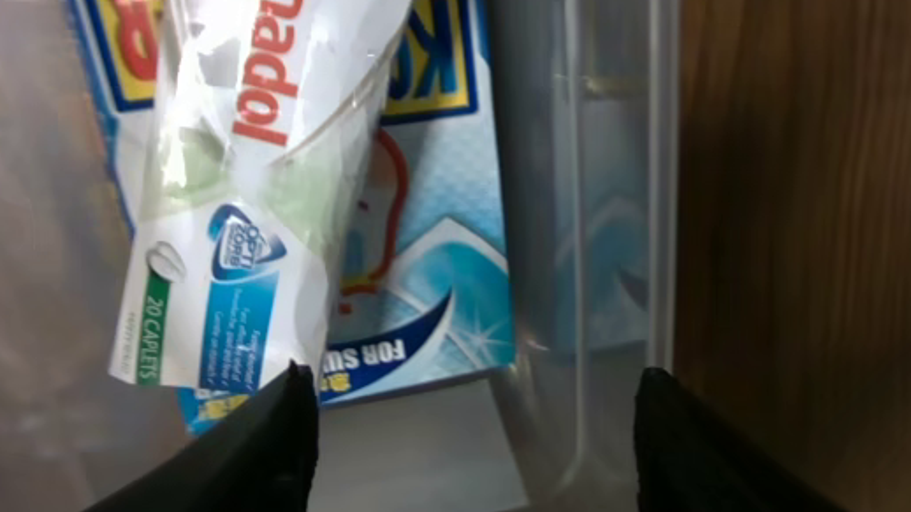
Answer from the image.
**wrist view, how much up or down to line the jaws with the Panadol box at (261, 153)? I need it in m. Format: JSON Use signs: + is up.**
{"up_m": 0.027}

**Tell the distance of the fingers tips to the blue pack at (428, 226). I need it in m. Format: JSON**
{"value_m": 0.079}

**Advance the TCP 0.08 m along its approach direction: would it remain short of the Panadol box at (261, 153)? Format: JSON**
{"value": false}

**Looking at the image, how far left or right of the fingertips is the Panadol box at (261, 153)? I need it in m. Format: JSON Use signs: + is right.**
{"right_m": -0.049}

